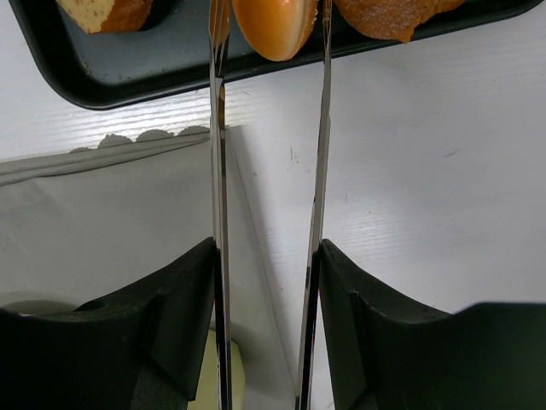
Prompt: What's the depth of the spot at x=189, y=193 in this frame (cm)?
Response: About 25.2 cm.

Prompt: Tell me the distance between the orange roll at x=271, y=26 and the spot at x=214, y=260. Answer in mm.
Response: That's roughly 124 mm.

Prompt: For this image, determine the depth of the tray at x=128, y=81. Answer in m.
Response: 0.245 m from the camera.

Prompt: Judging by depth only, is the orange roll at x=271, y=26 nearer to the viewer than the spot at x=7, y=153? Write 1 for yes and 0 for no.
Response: 1

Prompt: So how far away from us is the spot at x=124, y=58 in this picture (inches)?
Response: Depth: 9.5 in.

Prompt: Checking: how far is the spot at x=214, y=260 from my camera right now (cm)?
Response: I'd estimate 13.9 cm.

